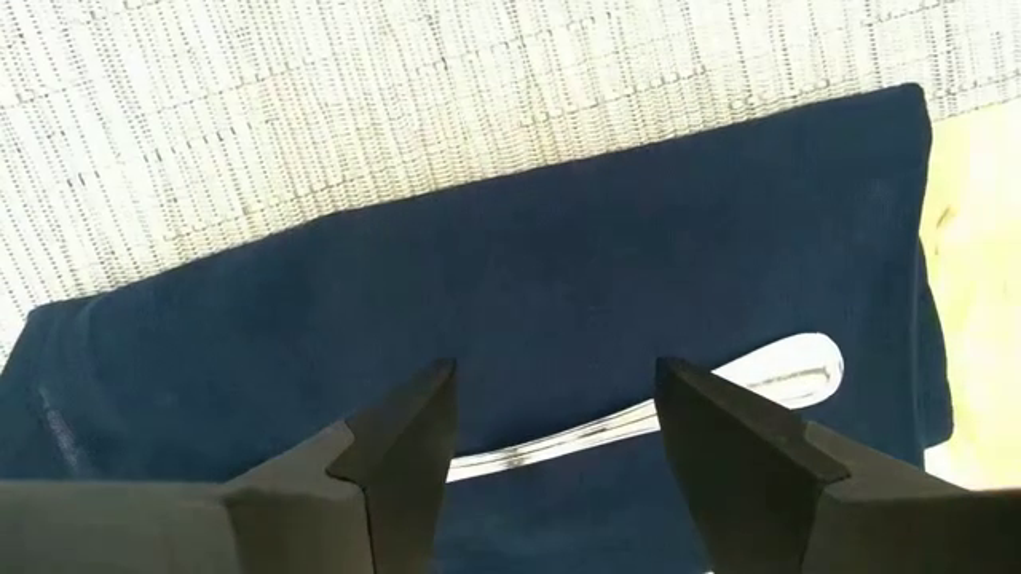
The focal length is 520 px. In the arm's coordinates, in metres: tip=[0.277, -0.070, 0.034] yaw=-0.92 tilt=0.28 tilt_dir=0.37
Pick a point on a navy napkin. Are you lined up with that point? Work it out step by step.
Navy napkin: pixel (477, 303)
Where the gripper would land: (542, 353)
Gap right in the image ≈ -0.018 m
Gap up in the image ≈ 0.015 m
Image right, in the arm's axes = (cos(yaw), sin(yaw)) = (cos(-0.92), sin(-0.92)) = (0.606, -0.796)
Image up, in the arm's axes = (-sin(yaw), cos(yaw)) = (0.796, 0.606)
Move = gap right × image right + gap up × image up = -0.018 × (0.606, -0.796) + 0.015 × (0.796, 0.606) = (0.001, 0.023) m
Target = tip + move = (0.277, -0.070) + (0.001, 0.023) = (0.278, -0.047) m
Length of the move = √(0.001² + 0.023²) = 0.023 m
Lined up (within 0.02 m)? 0.023 ≥ 0.02, so no
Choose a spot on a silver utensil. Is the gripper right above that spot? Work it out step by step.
Silver utensil: pixel (632, 421)
Where the gripper would land: (542, 353)
Gap right in the image ≈ 0.026 m
Gap up in the image ≈ -0.020 m
Image right, in the arm's axes = (cos(yaw), sin(yaw)) = (cos(-0.92), sin(-0.92)) = (0.606, -0.796)
Image up, in the arm's axes = (-sin(yaw), cos(yaw)) = (0.796, 0.606)
Move = gap right × image right + gap up × image up = 0.026 × (0.606, -0.796) + (-0.020) × (0.796, 0.606) = (0.000, -0.033) m
Target = tip + move = (0.277, -0.070) + (0.000, -0.033) = (0.277, -0.103) m
Length of the move = √(0.000² + (-0.033)²) = 0.033 m
Lined up (within 0.02 m)? 0.033 ≥ 0.02, so no
